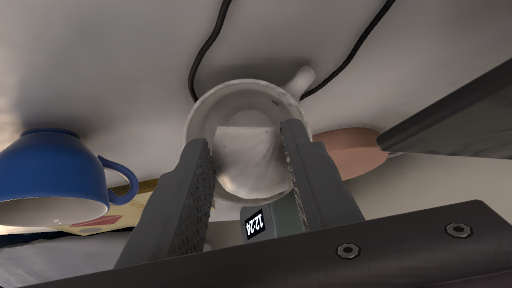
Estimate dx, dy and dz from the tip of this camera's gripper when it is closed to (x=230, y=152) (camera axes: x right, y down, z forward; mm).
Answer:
(-9, 1, -6)

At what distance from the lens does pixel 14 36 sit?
0.542 ft

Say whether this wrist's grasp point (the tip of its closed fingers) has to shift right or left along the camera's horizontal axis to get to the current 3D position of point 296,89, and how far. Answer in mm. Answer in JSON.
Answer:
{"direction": "right", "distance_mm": 29}

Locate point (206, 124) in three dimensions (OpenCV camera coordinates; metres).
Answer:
(-0.035, -0.014, 0.245)

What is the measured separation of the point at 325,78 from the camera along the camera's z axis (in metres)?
0.246

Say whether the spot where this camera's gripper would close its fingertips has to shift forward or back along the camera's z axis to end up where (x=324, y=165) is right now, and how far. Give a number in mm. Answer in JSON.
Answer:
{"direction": "back", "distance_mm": 62}

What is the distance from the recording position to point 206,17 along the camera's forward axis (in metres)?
0.175

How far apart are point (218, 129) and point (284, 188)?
4.7 centimetres

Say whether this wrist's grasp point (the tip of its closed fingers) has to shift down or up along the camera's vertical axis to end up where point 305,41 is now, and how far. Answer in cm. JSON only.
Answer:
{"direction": "up", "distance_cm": 6.3}

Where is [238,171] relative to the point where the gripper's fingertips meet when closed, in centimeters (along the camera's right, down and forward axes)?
(-0.4, 1.1, -0.6)

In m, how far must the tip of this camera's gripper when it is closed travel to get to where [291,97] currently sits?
0.045

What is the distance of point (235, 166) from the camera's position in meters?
0.179

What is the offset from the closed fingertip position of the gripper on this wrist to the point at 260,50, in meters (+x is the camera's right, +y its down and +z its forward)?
(0.007, -0.058, 0.020)

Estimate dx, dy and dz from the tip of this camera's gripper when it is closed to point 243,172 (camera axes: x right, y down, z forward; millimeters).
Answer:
(-2, 11, -8)

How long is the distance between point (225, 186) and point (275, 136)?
3.9 cm

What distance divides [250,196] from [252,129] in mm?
37

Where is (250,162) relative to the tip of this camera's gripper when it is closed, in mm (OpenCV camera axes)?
(2, 6, -10)

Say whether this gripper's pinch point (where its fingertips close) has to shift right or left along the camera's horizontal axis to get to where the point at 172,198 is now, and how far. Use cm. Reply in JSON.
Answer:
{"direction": "left", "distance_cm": 2.5}

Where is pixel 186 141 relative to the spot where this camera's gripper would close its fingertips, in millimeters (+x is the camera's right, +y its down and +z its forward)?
(-38, -5, 28)

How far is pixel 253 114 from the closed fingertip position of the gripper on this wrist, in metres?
0.077
